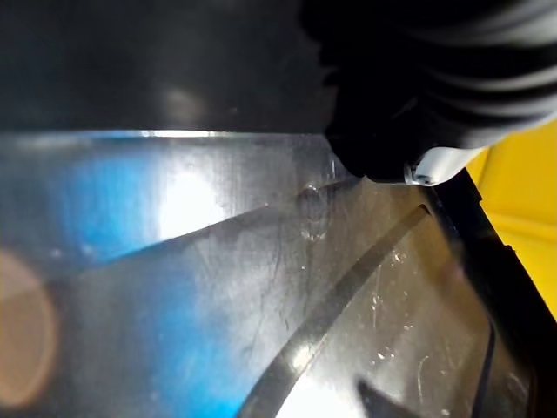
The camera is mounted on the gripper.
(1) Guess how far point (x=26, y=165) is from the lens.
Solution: About 2 in
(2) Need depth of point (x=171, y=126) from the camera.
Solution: About 3 in
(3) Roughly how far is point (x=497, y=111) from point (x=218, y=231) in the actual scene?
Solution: About 3 in
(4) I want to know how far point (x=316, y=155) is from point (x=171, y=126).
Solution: About 2 in
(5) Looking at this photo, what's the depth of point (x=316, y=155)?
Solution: About 4 in
